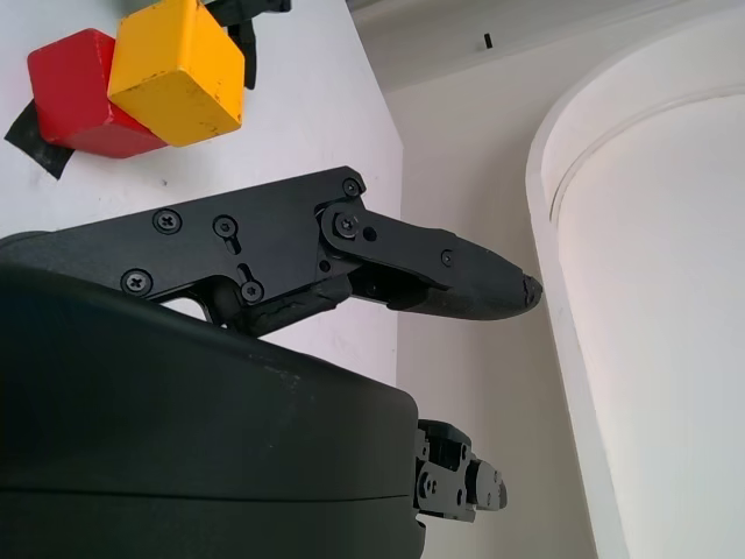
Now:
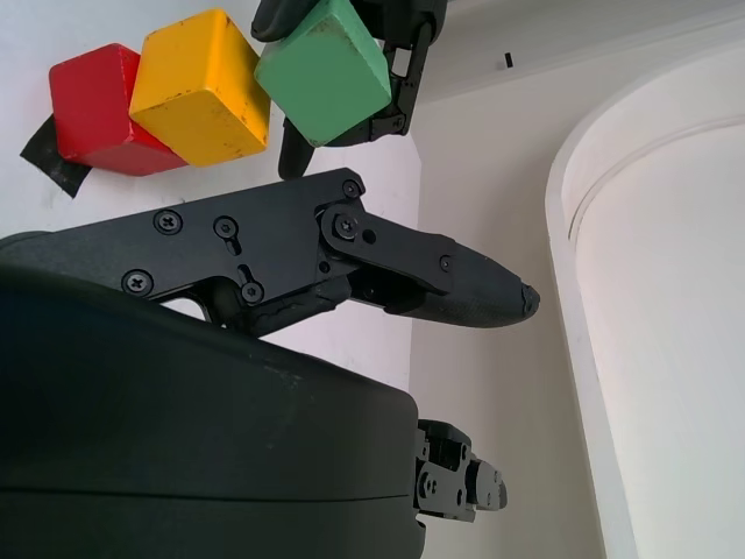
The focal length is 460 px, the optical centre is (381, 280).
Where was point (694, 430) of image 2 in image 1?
[672, 395]
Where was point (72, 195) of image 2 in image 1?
[57, 176]
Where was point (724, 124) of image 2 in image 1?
[698, 98]
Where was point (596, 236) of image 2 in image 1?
[577, 213]
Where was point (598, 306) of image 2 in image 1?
[580, 281]
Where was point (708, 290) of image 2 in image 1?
[684, 261]
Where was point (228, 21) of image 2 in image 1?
[198, 4]
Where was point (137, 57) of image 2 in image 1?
[113, 41]
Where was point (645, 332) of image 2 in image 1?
[625, 304]
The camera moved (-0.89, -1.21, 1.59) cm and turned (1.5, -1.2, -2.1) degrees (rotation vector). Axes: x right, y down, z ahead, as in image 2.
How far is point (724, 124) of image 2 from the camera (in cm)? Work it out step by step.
In image 1: (698, 98)
Lens distortion: small
Corrected for the turn = (698, 98) rotated by (-1.5, 1.2, 2.1) degrees = (716, 121)
Parallax in x = 716 − 724 = -8 px, too small to triangulate
Depth by eye ≈ 108.4 cm
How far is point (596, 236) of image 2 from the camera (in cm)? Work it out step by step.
In image 1: (577, 213)
Lens distortion: small
Corrected for the turn = (577, 213) rotated by (-1.5, 1.2, 2.1) degrees = (590, 232)
Parallax in x = 590 − 596 = -6 px, too small to triangulate
Depth by eye ≈ 106.1 cm
